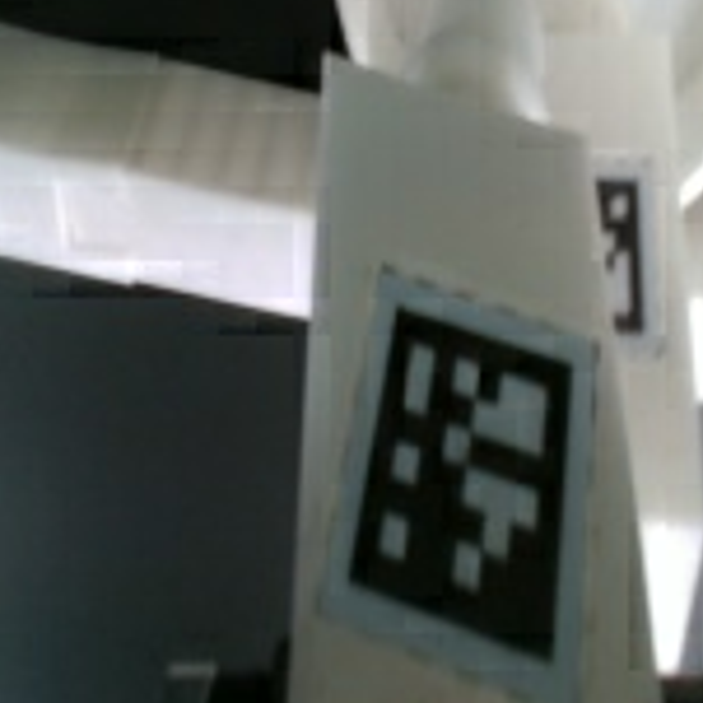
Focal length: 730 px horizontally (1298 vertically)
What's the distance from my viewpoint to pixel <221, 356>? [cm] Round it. 25 cm
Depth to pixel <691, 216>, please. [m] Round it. 0.19 m
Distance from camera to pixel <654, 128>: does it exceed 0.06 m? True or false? true
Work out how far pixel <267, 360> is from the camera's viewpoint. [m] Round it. 0.25 m
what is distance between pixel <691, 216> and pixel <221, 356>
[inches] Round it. 6 in
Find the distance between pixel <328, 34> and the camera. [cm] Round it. 20 cm
